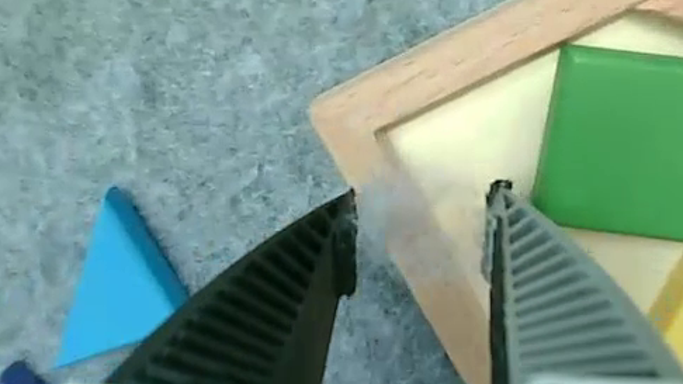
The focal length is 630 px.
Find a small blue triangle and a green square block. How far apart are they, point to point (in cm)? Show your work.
Small blue triangle: at (129, 290), depth ~ 13.7 cm
Green square block: at (645, 131), depth ~ 11.9 cm
Gap across the image ~ 10.9 cm
Depth gap = 13.7 - 11.9 = 1.8 cm
Total distance = sqrt(gap across the image**2 + depth gap**2) = sqrt(10.9**2 + 1.8**2) = 11.0 cm
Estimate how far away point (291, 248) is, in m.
0.112
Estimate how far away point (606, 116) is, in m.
0.119
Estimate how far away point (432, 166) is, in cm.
13.0
